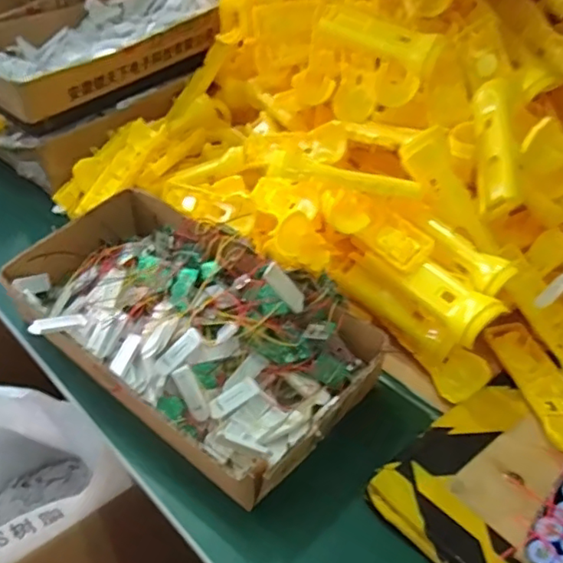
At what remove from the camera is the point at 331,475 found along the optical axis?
0.53 m

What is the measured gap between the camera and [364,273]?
0.67 m

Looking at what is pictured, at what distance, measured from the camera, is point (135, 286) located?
65.9 centimetres

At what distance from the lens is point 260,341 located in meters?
0.60

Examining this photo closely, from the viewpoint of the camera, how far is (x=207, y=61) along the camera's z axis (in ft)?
3.21

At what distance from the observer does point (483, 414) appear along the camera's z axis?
22.85 inches

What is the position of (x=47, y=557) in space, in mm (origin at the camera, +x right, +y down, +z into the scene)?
(-320, 372, 689)

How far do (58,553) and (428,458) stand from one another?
0.51 m

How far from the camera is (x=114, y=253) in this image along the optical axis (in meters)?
0.73

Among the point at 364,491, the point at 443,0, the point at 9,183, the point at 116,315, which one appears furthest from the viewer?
the point at 9,183

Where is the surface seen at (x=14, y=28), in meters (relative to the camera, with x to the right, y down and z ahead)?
(-0.420, -0.379, 0.966)

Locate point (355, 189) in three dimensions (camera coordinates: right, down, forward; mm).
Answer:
(74, -89, 660)

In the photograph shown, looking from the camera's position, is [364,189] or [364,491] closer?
[364,491]

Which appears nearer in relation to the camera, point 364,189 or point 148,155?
point 364,189

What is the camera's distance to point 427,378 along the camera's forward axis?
0.62m

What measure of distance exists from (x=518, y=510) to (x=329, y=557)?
172mm

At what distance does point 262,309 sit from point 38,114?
0.46m

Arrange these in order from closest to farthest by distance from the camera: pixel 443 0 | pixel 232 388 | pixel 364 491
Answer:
pixel 364 491 < pixel 232 388 < pixel 443 0

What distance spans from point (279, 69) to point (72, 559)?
72.4 centimetres

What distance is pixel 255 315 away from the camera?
2.010 ft

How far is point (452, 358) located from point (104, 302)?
38.8 cm

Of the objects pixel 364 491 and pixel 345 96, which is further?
pixel 345 96

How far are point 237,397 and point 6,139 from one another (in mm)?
596
